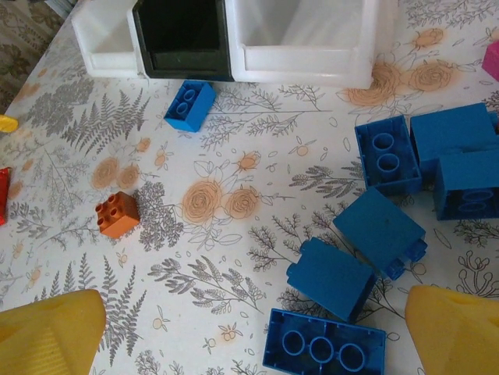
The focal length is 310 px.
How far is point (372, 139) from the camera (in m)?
0.21
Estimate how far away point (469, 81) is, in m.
0.21
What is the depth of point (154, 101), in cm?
36.3
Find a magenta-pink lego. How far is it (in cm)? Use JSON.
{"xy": [487, 66], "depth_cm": 20.6}
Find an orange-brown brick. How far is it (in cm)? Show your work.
Pixel: (118, 212)
Endpoints: (99, 227), (135, 202)
Apparent span = sqrt((135 - 99)^2 + (227 - 202)^2) = 44 px
Real span: about 3.9 cm
Depth = focal length * real span / apparent span = 310 * 3.9 / 44 = 27.5 cm
